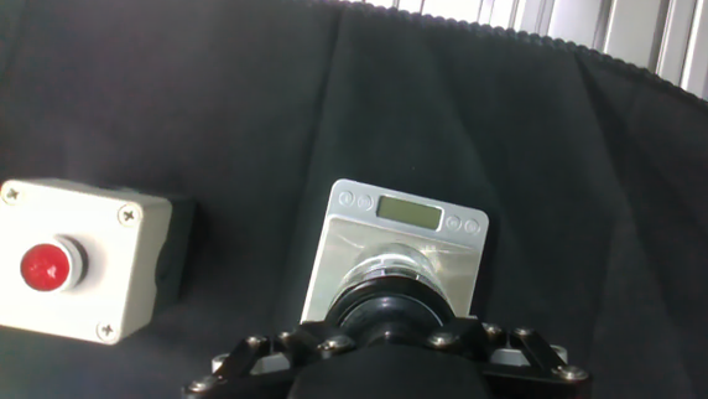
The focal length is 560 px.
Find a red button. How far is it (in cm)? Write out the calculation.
Pixel: (45, 260)
Edge pixels: (21, 267), (71, 267)
Span in pixels = 71 - 21 = 50 px
Real span ≈ 2.4 cm
Depth = focal length · real span / span in pixels = 560 · 2.4 / 50 = 26.9 cm
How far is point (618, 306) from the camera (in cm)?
38.0
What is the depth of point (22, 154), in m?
0.37
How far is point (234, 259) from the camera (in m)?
0.37
